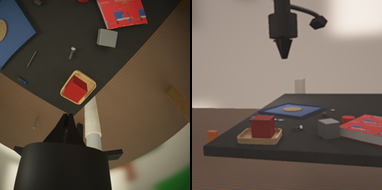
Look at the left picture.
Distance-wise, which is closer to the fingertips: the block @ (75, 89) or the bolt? block
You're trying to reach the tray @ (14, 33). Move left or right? left
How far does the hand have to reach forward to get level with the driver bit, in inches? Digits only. 9.0
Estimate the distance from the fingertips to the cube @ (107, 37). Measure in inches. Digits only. 8.7
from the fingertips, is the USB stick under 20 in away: yes
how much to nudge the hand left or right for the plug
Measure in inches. left 4.2
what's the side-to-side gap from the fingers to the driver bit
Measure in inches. left 5.8
